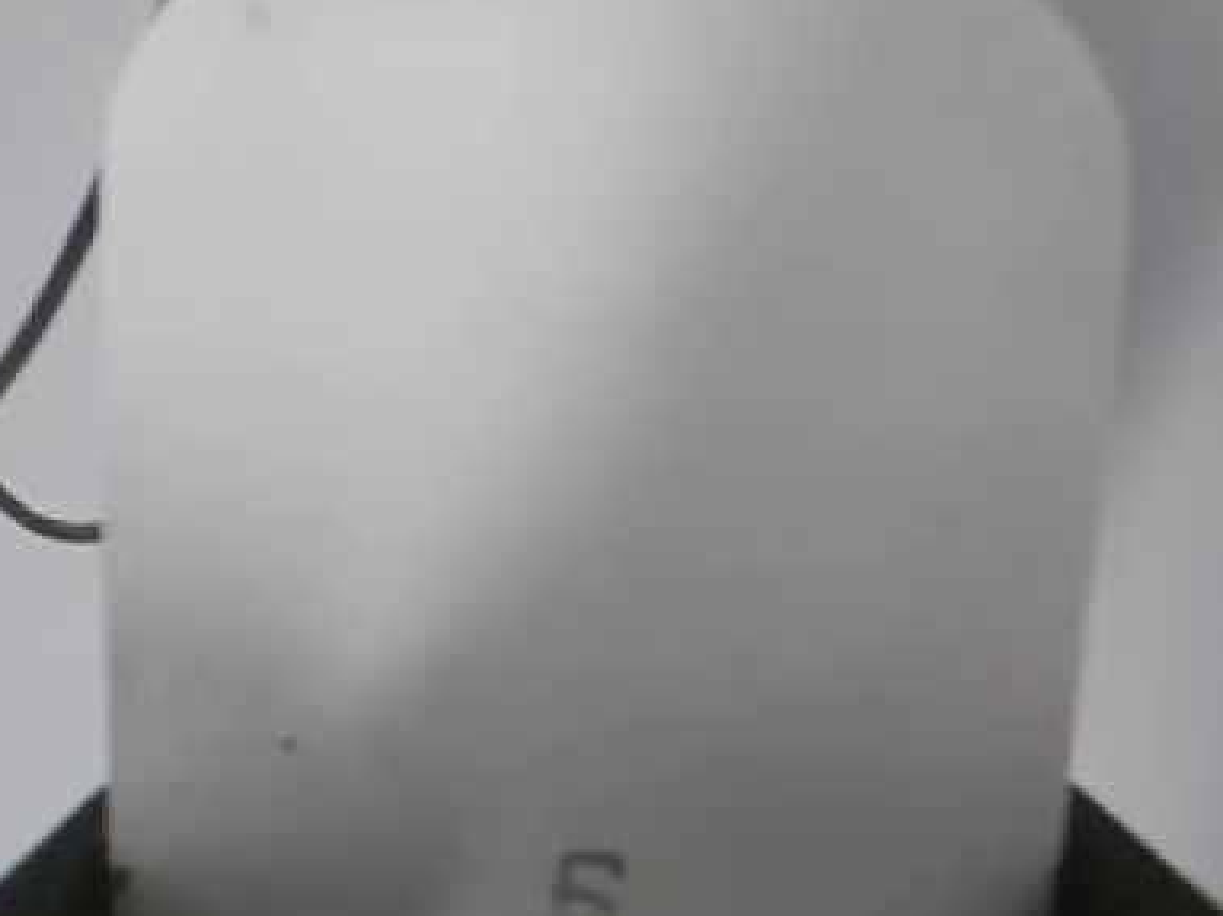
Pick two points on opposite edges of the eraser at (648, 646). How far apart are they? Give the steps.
Actual size ≈ 6.1 cm
Endpoints: (110, 646), (1077, 646)
Size in pixels = 1077 − 110 = 967 px
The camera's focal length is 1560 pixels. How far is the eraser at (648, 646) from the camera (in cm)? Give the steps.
Distance = focal length × actual size ÷ size in pixels = 1560 × 6.1 ÷ 967 = 9.8 cm
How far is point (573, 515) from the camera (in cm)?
9.8
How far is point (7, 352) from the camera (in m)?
0.209
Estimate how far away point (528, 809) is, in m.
0.102
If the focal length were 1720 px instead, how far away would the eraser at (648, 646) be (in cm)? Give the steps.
Distance = focal length × actual size ÷ size in pixels = 1720 × 6.1 ÷ 967 = 10.9 cm
